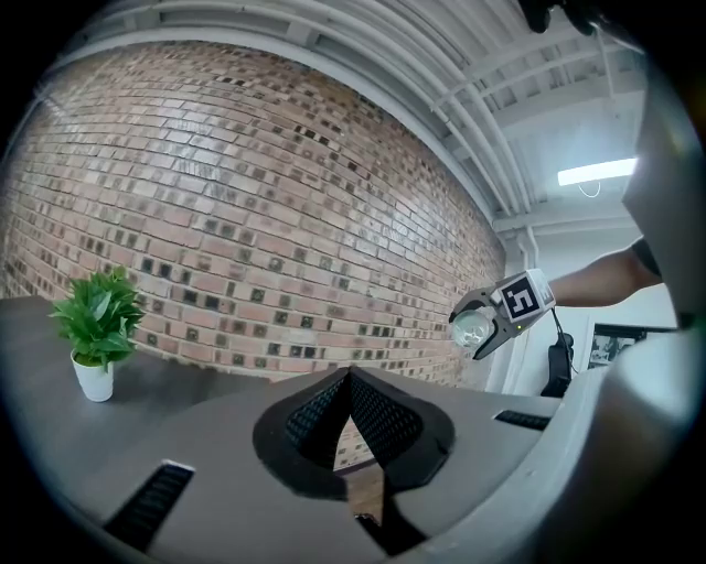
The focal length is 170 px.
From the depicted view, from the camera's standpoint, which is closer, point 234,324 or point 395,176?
point 234,324

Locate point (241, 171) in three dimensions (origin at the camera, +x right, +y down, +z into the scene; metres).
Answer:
(-0.400, -0.398, 0.468)

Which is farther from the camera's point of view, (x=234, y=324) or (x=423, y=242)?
(x=423, y=242)

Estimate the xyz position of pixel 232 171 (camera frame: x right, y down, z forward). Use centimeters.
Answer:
(-42.7, -39.4, 45.1)

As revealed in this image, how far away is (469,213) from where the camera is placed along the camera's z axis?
133.7cm

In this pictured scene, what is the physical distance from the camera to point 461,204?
1253 mm

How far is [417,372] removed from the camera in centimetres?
95.6

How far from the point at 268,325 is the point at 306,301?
160 millimetres

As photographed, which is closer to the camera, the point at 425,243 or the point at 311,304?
the point at 311,304

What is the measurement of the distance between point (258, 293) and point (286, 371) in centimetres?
31.4

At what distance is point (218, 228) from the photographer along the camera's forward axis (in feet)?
1.471

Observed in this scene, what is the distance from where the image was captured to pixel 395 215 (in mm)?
829

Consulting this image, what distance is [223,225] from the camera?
455 millimetres

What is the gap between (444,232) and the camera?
3.521ft

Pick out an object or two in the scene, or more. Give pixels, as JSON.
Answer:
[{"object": "strip light", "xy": [596, 172]}]

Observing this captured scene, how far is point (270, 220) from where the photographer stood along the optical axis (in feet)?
1.753

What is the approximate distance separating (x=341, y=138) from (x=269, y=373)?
1.082 meters

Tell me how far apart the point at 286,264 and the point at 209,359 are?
43.2 cm
